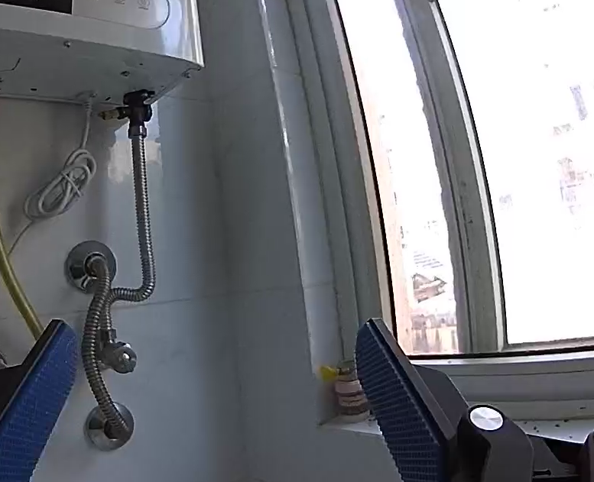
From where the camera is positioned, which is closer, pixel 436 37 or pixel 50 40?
pixel 50 40

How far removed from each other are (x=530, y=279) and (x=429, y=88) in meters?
0.278

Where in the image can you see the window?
(546,92)

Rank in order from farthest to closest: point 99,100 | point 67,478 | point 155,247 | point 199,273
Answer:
point 199,273
point 155,247
point 99,100
point 67,478

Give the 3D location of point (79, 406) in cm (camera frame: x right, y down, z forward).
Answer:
(-25.7, 20.9, 50.7)

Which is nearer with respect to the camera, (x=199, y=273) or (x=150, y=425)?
(x=150, y=425)

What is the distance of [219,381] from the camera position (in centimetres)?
66.4

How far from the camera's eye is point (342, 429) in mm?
564

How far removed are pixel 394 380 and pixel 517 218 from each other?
517mm

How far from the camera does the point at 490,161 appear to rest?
563 mm

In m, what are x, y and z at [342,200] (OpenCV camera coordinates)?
(0.062, -0.055, 0.644)

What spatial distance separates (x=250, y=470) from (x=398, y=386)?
67.8cm

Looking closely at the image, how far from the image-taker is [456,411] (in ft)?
0.287

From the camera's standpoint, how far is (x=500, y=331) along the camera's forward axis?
1.797ft

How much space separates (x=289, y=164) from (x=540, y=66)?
1.180 ft

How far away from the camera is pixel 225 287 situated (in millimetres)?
694

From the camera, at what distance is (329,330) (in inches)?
24.72

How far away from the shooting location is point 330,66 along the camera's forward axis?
25.51 inches
